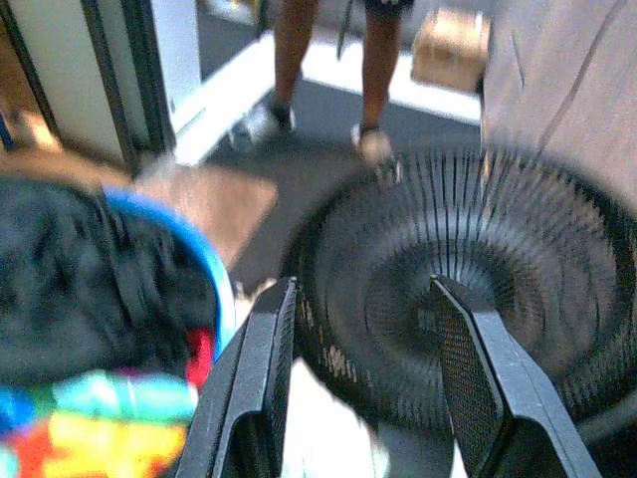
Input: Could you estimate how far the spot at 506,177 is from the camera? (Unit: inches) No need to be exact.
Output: approx. 13in
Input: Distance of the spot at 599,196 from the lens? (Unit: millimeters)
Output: approx. 313mm
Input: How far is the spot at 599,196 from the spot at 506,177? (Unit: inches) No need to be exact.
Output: approx. 3in
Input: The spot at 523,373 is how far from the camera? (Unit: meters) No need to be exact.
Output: approx. 0.07m
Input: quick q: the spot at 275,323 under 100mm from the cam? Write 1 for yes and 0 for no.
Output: 1
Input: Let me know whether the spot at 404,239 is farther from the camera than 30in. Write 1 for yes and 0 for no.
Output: 0
